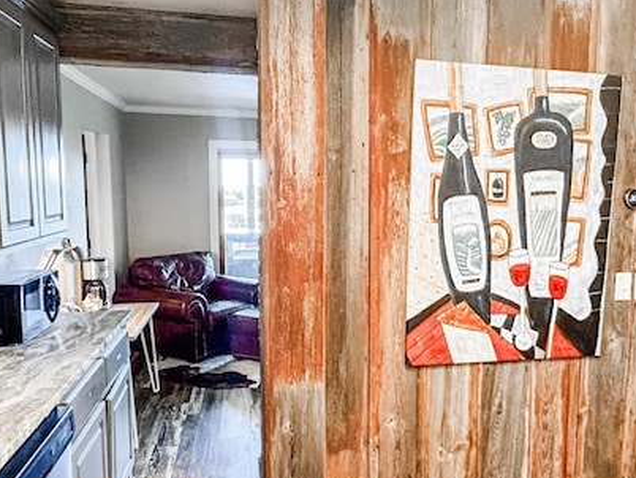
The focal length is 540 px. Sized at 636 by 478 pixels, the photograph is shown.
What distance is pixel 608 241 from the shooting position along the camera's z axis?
7.14ft

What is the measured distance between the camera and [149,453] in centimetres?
329

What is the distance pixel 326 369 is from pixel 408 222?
2.13 ft

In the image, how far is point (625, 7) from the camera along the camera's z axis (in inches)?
83.4

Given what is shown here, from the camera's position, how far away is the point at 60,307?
2901 millimetres

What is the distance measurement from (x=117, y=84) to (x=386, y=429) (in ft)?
12.6

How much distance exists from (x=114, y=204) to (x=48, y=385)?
3821mm

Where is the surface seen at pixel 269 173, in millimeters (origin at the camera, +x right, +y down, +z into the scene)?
(-162, -229, 1935)

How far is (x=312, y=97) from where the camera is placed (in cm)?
193

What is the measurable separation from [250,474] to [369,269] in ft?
5.24

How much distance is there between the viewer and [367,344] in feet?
6.89

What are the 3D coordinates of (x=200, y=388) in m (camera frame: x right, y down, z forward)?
(-0.90, 1.17, 4.35)

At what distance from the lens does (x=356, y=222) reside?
2062mm

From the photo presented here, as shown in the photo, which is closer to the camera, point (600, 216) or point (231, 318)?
point (600, 216)

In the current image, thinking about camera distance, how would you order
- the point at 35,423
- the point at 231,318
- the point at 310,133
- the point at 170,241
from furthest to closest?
the point at 170,241 → the point at 231,318 → the point at 310,133 → the point at 35,423

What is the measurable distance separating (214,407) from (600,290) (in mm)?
2807

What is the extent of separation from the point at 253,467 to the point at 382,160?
78.1 inches

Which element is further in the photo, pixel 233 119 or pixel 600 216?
pixel 233 119

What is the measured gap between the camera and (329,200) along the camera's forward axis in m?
2.05

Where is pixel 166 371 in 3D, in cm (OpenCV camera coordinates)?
(-126, 113, 476)

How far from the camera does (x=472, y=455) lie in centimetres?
220

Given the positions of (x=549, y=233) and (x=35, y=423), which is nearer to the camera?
(x=35, y=423)

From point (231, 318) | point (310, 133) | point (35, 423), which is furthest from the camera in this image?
point (231, 318)
